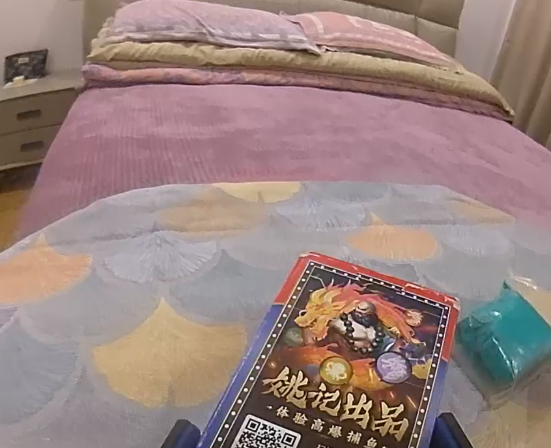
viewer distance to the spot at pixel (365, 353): 12cm
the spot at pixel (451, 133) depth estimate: 123cm
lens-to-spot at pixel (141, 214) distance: 24cm
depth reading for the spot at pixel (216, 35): 131cm
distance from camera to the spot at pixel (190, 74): 125cm
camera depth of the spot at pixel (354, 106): 126cm
